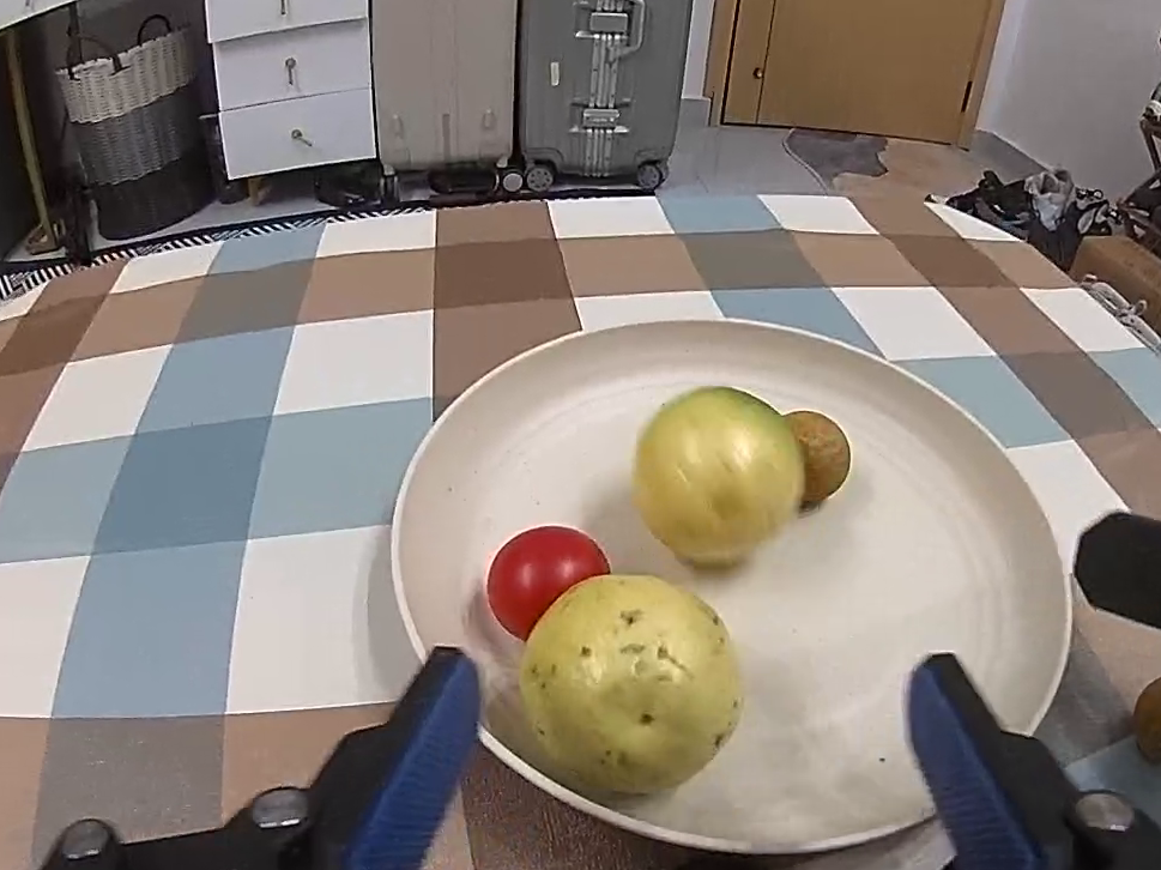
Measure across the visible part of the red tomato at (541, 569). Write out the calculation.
True span: about 3.1 cm
Opposite edges: (491, 609), (585, 535)
Apparent span = sqrt((585 - 491)^2 + (609 - 535)^2) = 120 px
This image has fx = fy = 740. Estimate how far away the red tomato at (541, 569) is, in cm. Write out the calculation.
Distance = focal length * true span / apparent span = 740 * 3.1 / 120 = 19.1 cm
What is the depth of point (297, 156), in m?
1.298
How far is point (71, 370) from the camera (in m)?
0.257
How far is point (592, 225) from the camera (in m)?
0.390
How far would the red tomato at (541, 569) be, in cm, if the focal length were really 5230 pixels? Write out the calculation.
Distance = focal length * true span / apparent span = 5230 * 3.1 / 120 = 135.1 cm
